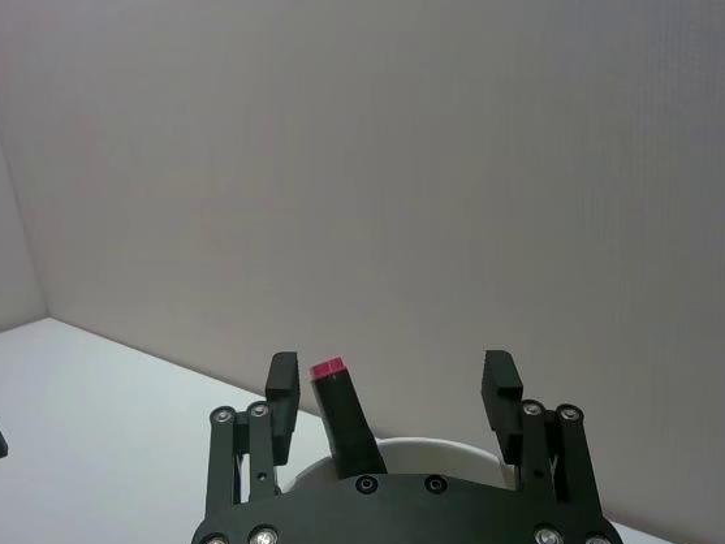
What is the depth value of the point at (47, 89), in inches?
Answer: 23.1
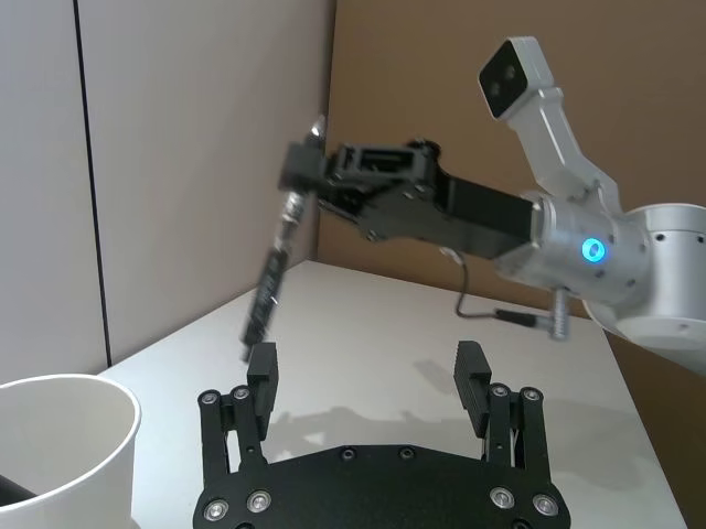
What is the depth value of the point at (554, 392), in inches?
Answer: 19.3
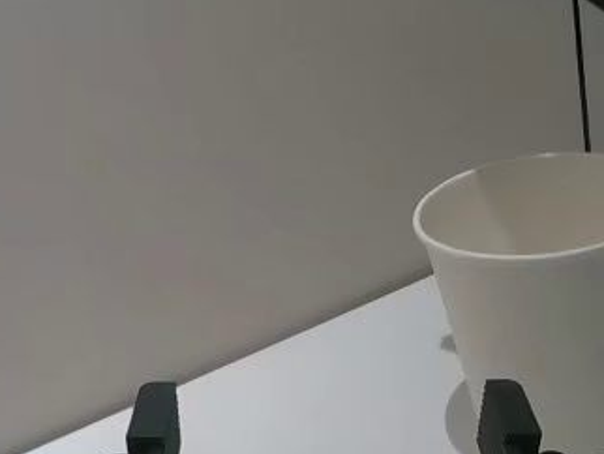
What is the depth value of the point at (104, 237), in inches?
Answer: 15.3
